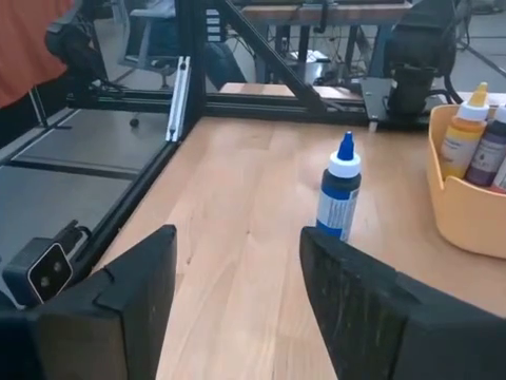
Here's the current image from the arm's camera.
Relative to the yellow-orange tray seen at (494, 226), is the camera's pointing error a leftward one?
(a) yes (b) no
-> (a)
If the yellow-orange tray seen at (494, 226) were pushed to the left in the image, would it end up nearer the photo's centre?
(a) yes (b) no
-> (a)
